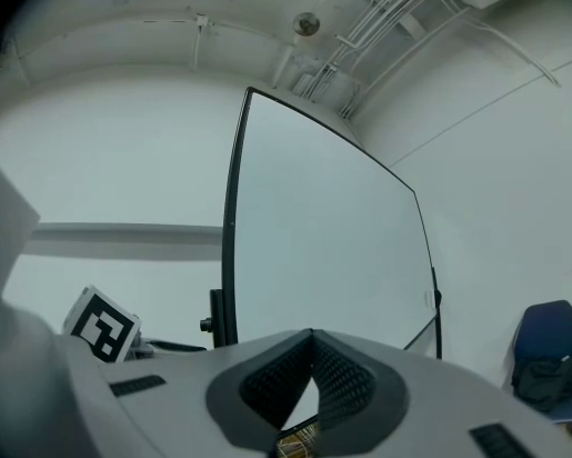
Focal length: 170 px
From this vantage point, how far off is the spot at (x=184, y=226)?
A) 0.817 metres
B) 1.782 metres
A) 0.817 metres
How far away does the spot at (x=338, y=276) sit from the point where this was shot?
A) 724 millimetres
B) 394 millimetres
B) 394 millimetres
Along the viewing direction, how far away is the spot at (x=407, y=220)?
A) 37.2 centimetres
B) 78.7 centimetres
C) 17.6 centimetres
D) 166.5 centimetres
B) 78.7 centimetres
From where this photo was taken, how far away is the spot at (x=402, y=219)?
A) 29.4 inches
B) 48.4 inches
A) 29.4 inches
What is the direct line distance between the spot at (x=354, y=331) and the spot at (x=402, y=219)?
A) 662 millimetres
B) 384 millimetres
A) 662 millimetres
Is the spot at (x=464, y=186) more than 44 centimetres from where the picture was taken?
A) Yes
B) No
A) Yes
